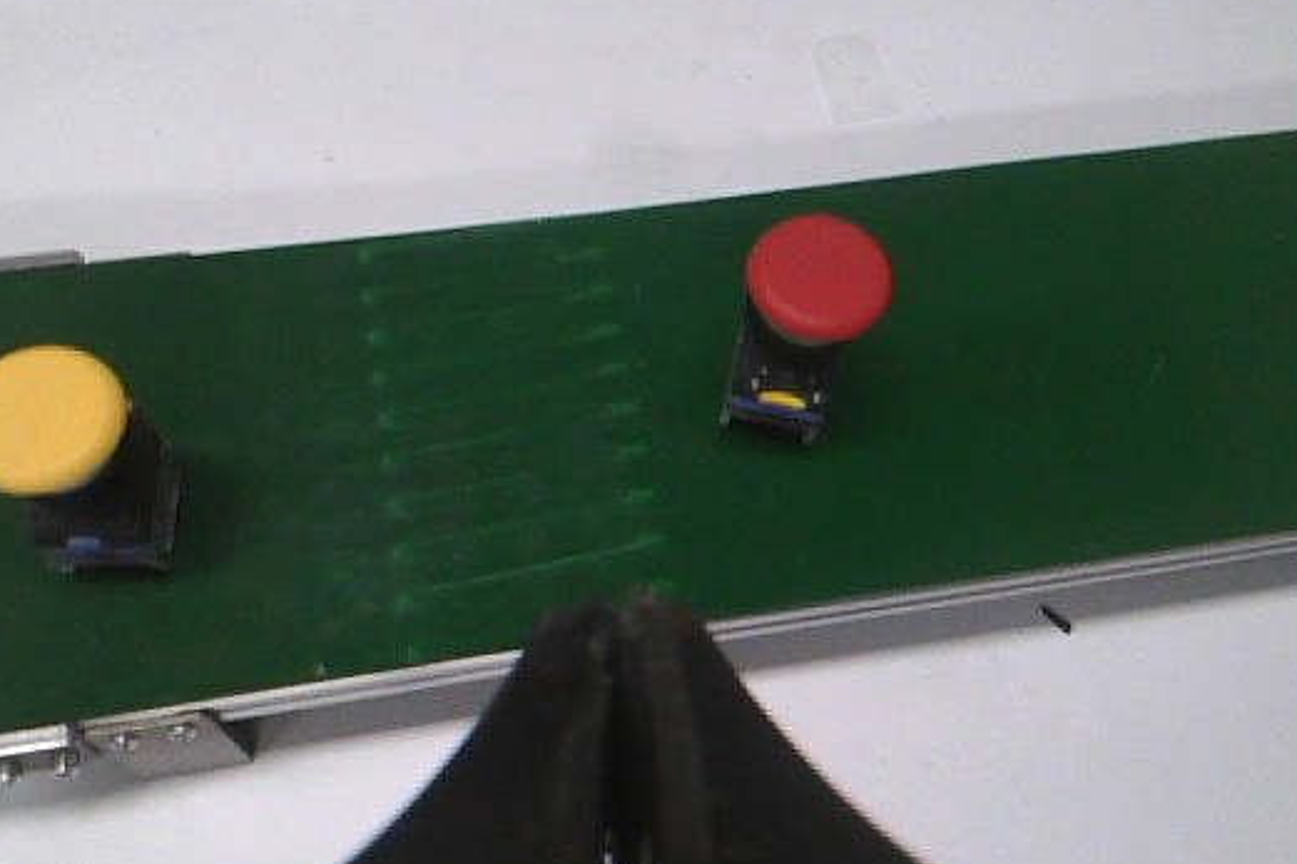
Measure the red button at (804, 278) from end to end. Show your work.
Actual size ≈ 3.9 cm
Opposite edges: (748, 278), (892, 278)
Size in pixels = 892 - 748 = 144 px
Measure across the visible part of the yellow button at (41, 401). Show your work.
Actual size ≈ 3.8 cm
Opposite edges: (41, 347), (41, 494)
Size in pixels = 494 - 347 = 147 px
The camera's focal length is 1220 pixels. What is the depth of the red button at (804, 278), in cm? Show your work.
Depth = focal length × actual size / size in pixels = 1220 × 3.9 / 144 = 33.0 cm
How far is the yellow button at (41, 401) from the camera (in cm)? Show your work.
Depth = focal length × actual size / size in pixels = 1220 × 3.8 / 147 = 31.5 cm
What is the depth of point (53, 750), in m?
0.327
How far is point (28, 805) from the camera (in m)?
0.383
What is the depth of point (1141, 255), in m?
0.415
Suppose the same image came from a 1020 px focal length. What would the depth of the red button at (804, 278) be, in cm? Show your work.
Depth = focal length × actual size / size in pixels = 1020 × 3.9 / 144 = 27.6 cm
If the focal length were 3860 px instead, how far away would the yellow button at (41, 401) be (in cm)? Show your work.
Depth = focal length × actual size / size in pixels = 3860 × 3.8 / 147 = 99.8 cm
